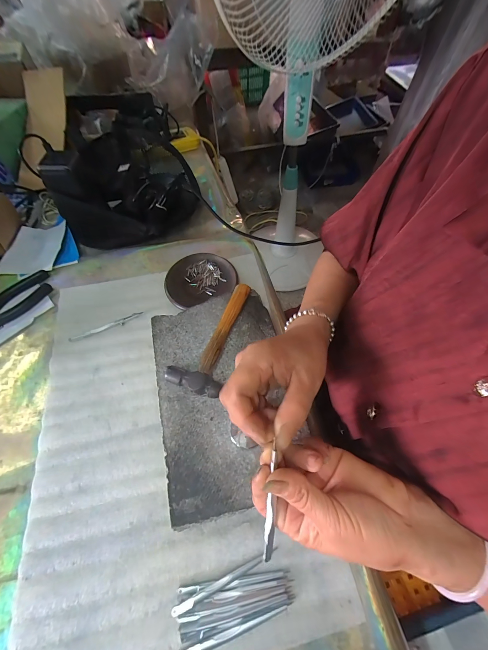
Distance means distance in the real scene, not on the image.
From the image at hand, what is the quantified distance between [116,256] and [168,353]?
0.862 ft

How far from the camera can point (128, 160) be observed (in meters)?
0.60

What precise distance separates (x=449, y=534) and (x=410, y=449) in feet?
0.19

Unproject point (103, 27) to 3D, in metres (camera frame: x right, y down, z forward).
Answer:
(-0.348, -0.736, 0.663)

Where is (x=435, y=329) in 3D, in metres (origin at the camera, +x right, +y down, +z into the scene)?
(0.149, 0.004, 0.209)

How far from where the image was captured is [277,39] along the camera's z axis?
18.85 inches

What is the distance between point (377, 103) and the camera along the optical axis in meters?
1.49

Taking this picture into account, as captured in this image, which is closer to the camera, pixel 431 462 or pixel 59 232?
pixel 431 462

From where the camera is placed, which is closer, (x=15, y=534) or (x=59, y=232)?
(x=15, y=534)

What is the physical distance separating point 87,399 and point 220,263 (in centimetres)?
27.7

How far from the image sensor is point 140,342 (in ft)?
1.28

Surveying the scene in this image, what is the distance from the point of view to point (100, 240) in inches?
19.38

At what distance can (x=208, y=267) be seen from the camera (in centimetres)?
44.6

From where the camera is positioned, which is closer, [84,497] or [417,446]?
[417,446]

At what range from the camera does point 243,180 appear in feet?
4.76

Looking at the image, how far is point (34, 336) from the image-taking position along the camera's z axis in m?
0.40

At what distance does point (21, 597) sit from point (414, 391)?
41.0cm

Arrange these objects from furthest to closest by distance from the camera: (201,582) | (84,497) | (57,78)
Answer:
1. (57,78)
2. (84,497)
3. (201,582)

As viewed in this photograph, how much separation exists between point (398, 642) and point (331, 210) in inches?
57.45

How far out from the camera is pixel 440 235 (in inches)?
7.87

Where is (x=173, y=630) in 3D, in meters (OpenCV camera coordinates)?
(-0.065, 0.282, 0.247)

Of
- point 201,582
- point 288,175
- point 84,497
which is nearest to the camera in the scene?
point 201,582

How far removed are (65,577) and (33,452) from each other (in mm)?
136
